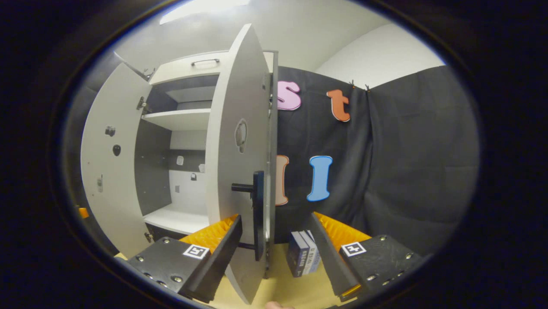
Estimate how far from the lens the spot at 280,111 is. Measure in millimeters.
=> It's 726 millimeters away.
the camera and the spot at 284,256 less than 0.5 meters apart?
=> No.
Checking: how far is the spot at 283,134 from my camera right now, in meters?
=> Depth: 0.736 meters.
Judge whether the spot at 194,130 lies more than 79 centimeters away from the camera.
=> No.
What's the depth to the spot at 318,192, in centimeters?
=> 79.8 centimeters from the camera.
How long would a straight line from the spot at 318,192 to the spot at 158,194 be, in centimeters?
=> Around 90.1 centimeters.
